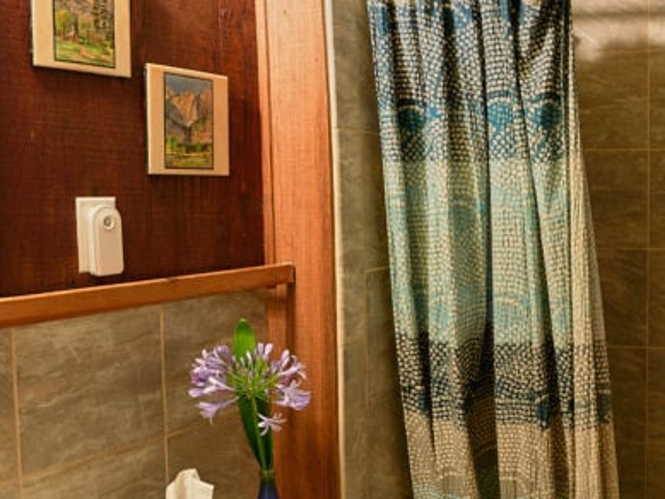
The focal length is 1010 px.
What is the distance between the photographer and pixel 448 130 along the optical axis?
2.25 meters

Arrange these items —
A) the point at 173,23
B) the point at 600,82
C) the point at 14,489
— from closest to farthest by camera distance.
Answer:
the point at 14,489, the point at 173,23, the point at 600,82

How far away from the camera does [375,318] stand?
2.31 meters

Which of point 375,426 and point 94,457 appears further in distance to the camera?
point 375,426

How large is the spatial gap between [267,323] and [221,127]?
0.43 metres

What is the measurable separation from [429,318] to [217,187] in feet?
1.86

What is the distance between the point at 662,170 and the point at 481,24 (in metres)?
0.97

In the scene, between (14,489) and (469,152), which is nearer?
(14,489)

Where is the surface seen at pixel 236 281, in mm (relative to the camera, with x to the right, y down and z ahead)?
(-184, 65, 2055)

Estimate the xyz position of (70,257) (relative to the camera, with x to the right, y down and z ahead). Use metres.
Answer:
(-0.43, 0.02, 1.78)

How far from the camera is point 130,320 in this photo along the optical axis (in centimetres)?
186

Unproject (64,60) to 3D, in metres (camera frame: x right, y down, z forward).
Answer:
(-0.43, -0.30, 1.75)

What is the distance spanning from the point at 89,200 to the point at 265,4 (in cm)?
64

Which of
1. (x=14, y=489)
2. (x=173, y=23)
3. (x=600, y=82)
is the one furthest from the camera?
(x=600, y=82)

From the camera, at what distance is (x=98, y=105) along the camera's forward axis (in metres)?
1.83

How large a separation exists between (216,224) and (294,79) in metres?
0.35

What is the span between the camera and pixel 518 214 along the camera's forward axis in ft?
7.27

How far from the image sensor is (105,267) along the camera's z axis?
179 centimetres

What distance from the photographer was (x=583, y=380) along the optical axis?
218cm

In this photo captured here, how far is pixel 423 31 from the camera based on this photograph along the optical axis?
7.36 ft

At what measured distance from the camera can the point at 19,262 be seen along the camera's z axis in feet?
5.56

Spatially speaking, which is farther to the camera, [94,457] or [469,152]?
[469,152]

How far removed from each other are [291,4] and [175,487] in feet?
3.34
